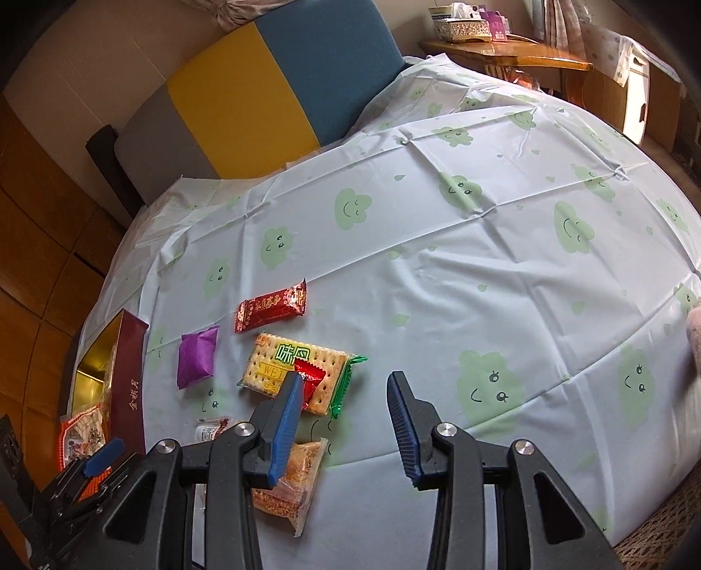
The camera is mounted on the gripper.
How much farther than the surface at 277,338 is the surface at 292,270 from the camera, in m? Just the number. 0.056
How much farther than the surface at 289,464 is the surface at 470,101 from the camera, in m? Just the number. 0.208
How far off is the surface at 498,429 from the surface at 289,464, in m? Just the number. 0.140
the depth at the surface at 498,429, in m? Just the number. 0.140
what depth is the surface at 466,301 at
(in m) Just the number. 0.192
Can you estimate how far the surface at 304,535 is from the surface at 277,338, in m? Just the number. 0.163
If I drew a straight line from the surface at 292,270 to the surface at 466,301, how long would it be, in m? Just the number. 0.174
